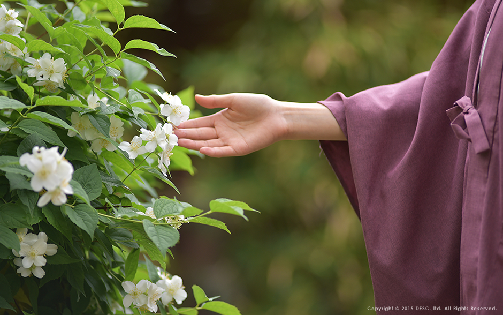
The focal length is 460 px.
How much greater is the camera distance to the spot at (448, 162) than to the cluster of white blossoms @ (49, 174)? Tell me briefly.
Answer: Around 0.380 m deeper.
How much greater is the camera distance to the fabric bow @ (468, 124) than to the spot at (27, 139)? Tell me briefly.
Answer: Around 0.179 m deeper.
How much greater is the camera distance to the green leaf @ (147, 46) than to the serrated leaf @ (50, 119)? Tell me briefly.
Answer: Around 0.104 m deeper.
please estimate depth for the spot at (446, 179)
Tell me briefly.
Answer: About 0.918 m.
Estimate how far from the lens the spot at (501, 25) is. Tell me briefly.
Answer: 0.808 m, roughly.
Using depth, how far is the serrated leaf @ (50, 119) from the fabric bow @ (468, 124)? Tell me briefly.
Answer: Just about 0.679 m.
